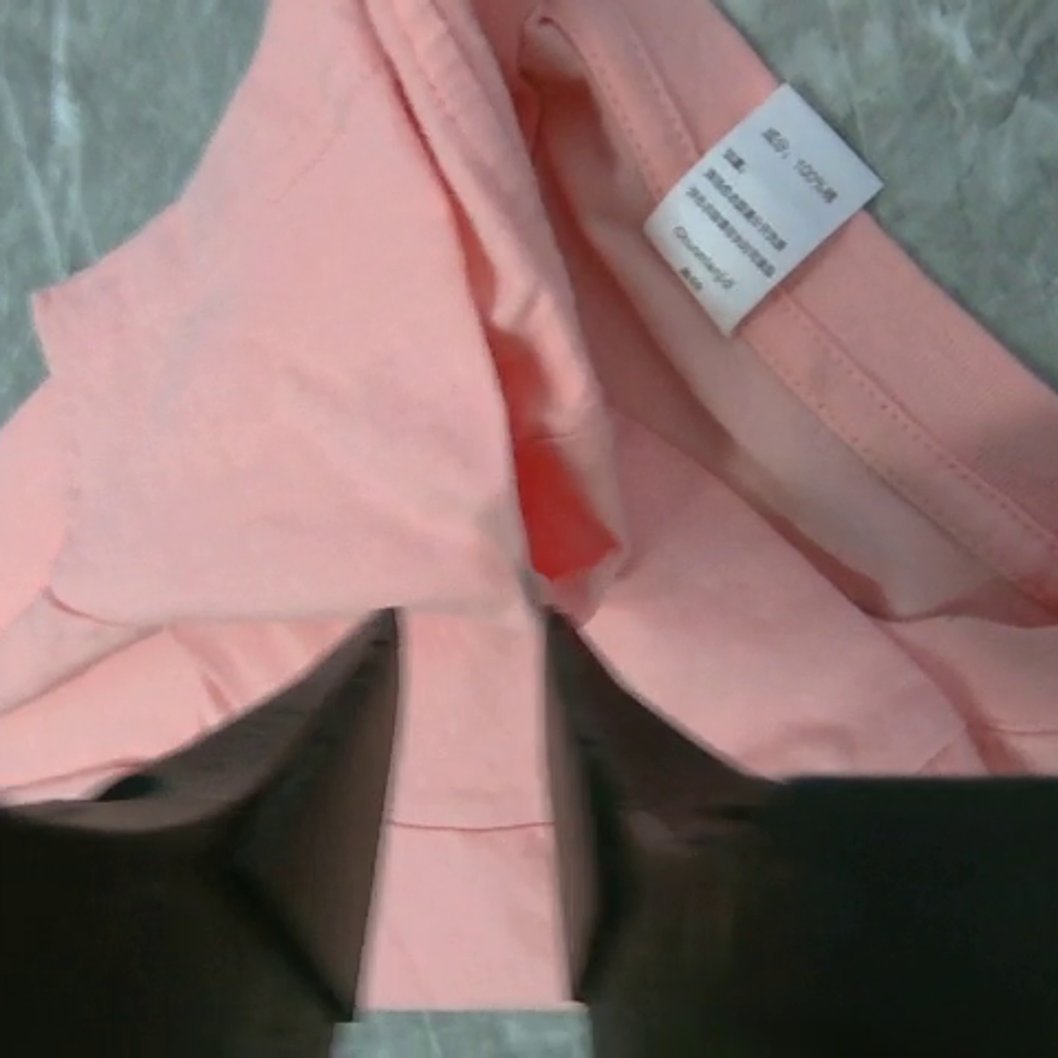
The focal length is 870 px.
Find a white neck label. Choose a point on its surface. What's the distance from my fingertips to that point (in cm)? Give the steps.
Where the fingertips would meet: pixel (469, 632), depth: about 14.9 cm
White neck label: pixel (763, 203), depth: about 14.7 cm
Forward = object depth - fingertip depth = 14.7 - 14.9 = -0.2 cm
Right of the fingertips: about 5.0 cm
Down from the fingertips: about -7.3 cm
Straight-line distance = sqrt(forward^2 + right^2 + down^2) = sqrt((-0.2)^2 + 5.0^2 + (-7.3)^2) = 8.9 cm
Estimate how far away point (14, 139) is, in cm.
27.5
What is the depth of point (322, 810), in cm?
8.1
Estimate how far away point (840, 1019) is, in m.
0.029
